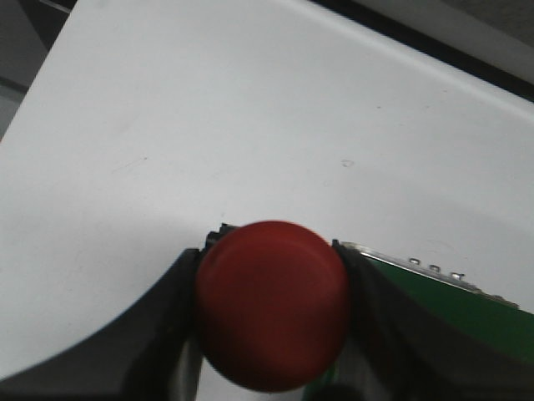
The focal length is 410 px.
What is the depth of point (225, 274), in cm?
9.9
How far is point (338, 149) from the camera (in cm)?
32.4
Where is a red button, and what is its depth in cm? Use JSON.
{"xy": [271, 287], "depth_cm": 9.8}
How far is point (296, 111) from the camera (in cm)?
32.4
